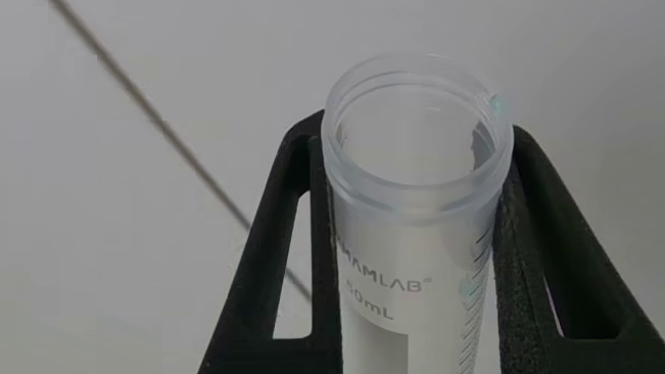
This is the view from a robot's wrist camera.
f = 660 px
* **the surface at [611, 372] z distance from camera (millimetres):** 73
* **camera range to the surface at [79, 230] (millimetres):** 330
* **the surface at [112, 165] observed depth (millimetres):** 316
* **depth to the surface at [358, 6] (millimetres):** 296
